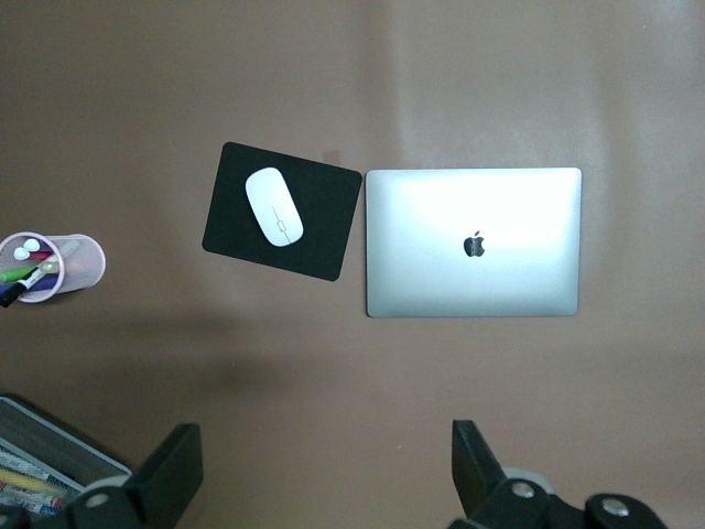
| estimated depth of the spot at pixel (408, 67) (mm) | 595 |
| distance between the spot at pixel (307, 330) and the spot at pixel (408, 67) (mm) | 400 |
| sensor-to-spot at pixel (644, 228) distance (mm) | 602 |
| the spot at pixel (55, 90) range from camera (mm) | 614 |
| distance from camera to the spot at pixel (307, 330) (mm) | 631 |
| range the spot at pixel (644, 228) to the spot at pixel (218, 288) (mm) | 621 |
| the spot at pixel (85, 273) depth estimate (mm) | 595 |
